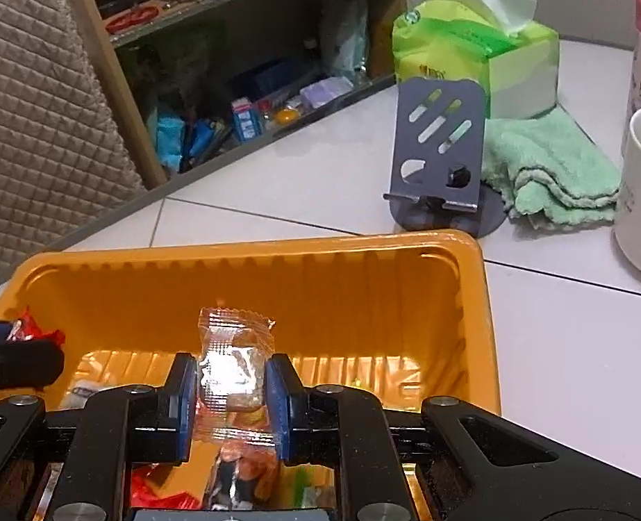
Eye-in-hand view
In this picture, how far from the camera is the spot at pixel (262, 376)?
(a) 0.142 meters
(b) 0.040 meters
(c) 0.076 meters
a

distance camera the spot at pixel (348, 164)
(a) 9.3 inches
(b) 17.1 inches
b

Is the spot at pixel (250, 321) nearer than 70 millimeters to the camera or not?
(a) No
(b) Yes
a

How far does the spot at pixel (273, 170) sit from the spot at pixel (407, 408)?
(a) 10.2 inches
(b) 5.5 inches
a

